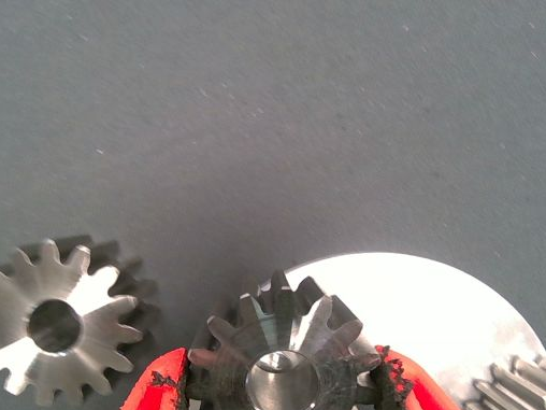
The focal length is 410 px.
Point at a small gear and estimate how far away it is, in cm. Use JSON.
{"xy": [56, 333], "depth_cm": 12.7}
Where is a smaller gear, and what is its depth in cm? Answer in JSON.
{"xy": [529, 409], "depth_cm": 12.3}
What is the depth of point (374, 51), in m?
0.138
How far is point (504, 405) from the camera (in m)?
0.128
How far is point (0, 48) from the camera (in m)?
0.138
